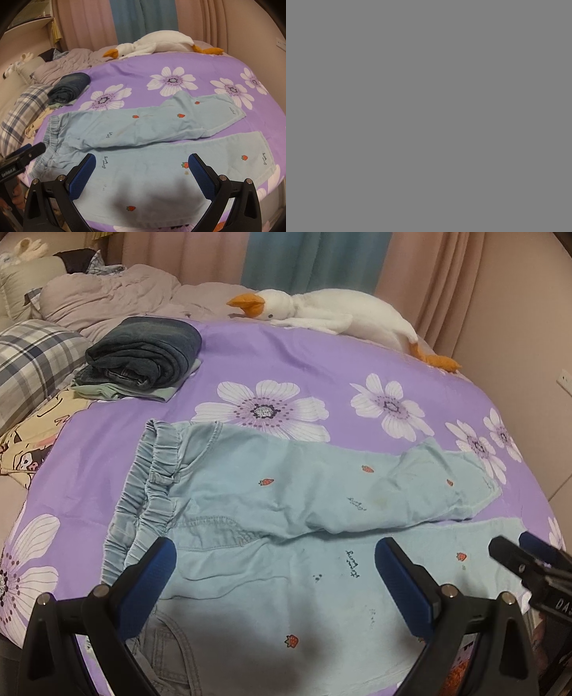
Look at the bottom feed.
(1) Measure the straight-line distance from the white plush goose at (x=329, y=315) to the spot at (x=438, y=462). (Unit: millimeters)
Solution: 613 millimetres
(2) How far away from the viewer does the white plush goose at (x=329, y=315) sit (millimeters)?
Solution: 690 millimetres
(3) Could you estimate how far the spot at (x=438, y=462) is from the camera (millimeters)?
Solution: 345 millimetres
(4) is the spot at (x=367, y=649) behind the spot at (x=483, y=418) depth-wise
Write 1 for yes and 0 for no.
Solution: 0
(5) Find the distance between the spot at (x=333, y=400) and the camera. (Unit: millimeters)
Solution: 489 millimetres
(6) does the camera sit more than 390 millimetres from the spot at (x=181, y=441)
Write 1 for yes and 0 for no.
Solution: 0
